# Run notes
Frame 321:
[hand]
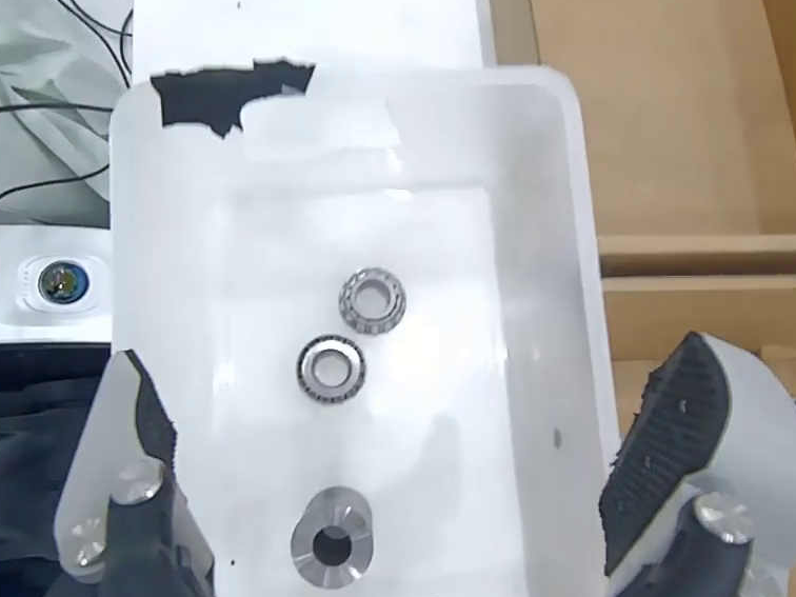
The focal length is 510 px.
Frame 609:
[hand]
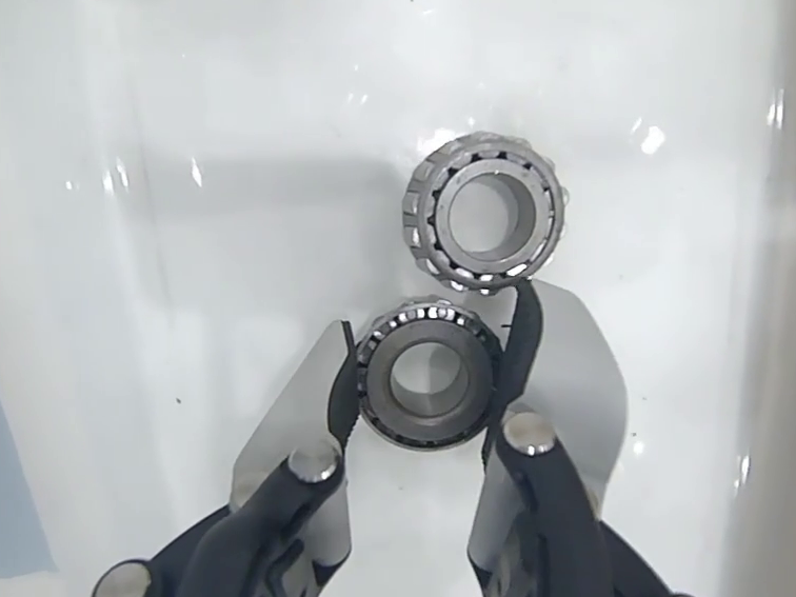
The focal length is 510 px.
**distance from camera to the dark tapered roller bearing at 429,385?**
12.8 centimetres

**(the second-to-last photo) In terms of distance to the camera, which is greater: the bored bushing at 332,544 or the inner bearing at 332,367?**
The inner bearing

